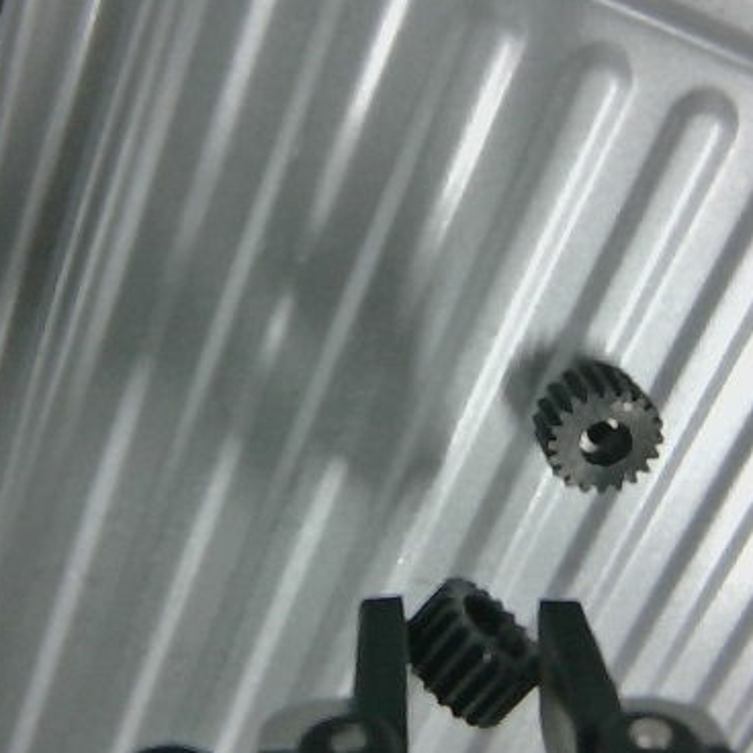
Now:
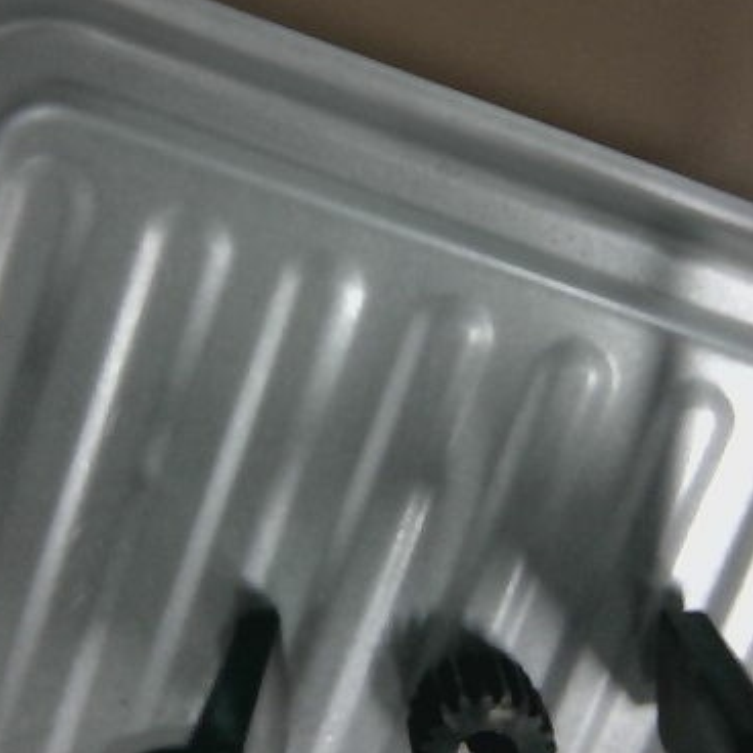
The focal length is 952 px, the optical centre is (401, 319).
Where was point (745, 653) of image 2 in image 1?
out of view
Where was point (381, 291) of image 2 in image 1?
[539, 37]
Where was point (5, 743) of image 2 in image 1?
[195, 425]
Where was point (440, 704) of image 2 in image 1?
[570, 398]
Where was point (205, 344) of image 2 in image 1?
[380, 81]
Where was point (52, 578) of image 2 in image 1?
[239, 285]
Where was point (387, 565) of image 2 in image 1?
[525, 286]
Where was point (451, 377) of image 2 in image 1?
[594, 120]
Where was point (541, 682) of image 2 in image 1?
[647, 392]
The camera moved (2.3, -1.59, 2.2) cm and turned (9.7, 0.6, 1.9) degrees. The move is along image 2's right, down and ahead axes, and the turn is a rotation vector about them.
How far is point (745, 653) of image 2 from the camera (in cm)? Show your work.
Match in image 1: out of view, so can't triangulate
Depth ~ 15.3 cm
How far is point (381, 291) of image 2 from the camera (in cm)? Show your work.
Match in image 1: (539, 37)
Lens distortion: small
With the camera's turn undone = (539, 37) rotated by (-9.7, -0.6, -1.9) degrees = (518, 202)
Parallax in x = 518 - 381 = 137 px
Pixels from centre = 518 - 401 = 117 px
Depth = (focal length * move right - pixels from centre * move ahead) / parallax = (952 * 2.3 - 117 * 2.2) / 137 = (2189.6 - 257.4) / 137 = 1932.2 / 137 = 14.1 cm
